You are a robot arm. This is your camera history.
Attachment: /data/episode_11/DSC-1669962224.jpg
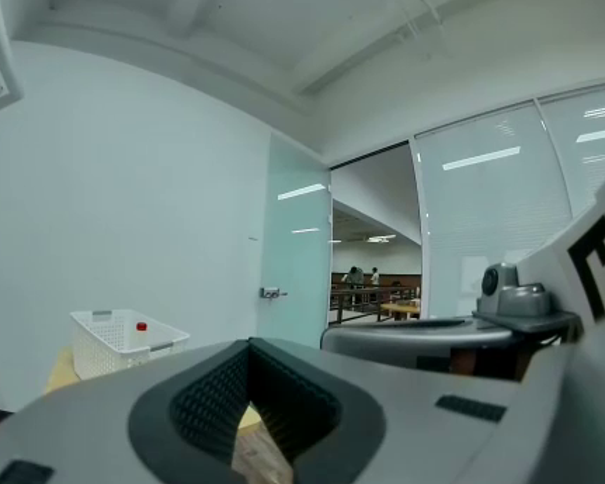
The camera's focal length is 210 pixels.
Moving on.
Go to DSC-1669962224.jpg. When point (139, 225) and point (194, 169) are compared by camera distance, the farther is point (194, 169).
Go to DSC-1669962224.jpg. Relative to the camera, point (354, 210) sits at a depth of 3.1 metres.
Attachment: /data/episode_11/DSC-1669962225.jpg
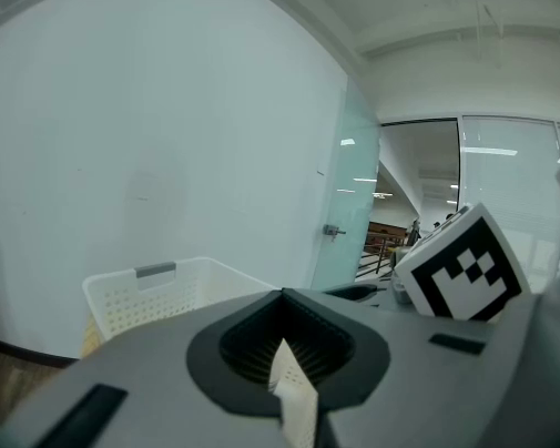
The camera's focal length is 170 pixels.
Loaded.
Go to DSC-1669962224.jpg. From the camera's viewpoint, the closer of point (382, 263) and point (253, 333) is point (253, 333).
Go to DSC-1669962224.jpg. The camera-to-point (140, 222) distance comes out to 1.0 metres.
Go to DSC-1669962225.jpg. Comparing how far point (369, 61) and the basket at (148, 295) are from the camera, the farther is point (369, 61).
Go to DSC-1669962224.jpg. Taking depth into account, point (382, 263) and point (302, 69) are 4.2 metres apart.
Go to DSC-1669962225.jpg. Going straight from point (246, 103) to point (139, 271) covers 0.9 metres.
